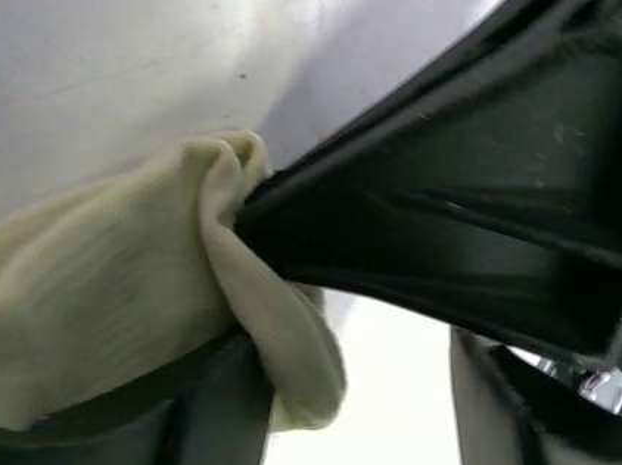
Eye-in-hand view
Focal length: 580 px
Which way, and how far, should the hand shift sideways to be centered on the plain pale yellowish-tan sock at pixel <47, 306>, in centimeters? 5.0 cm left
